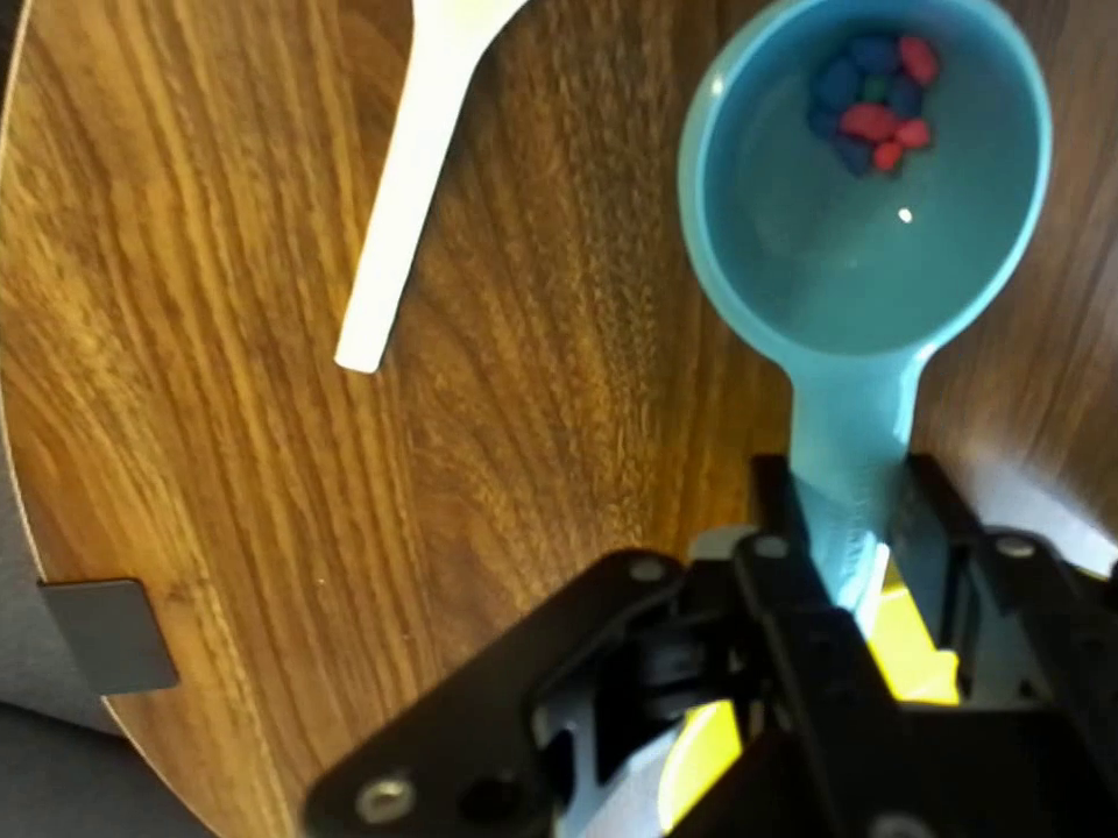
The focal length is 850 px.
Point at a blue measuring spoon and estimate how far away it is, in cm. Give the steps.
Position in the image: (865, 268)
Edge pixels: (680, 216), (961, 331)
Size in the image = sqrt((961 - 680)^2 + (331 - 216)^2) = 304 px
Physical size ≈ 5.4 cm
Distance from the camera = focal length * physical size / size in the image = 850 * 5.4 / 304 = 15.1 cm
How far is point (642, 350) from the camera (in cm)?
25.4
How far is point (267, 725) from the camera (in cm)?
31.4
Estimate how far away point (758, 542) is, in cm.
12.8
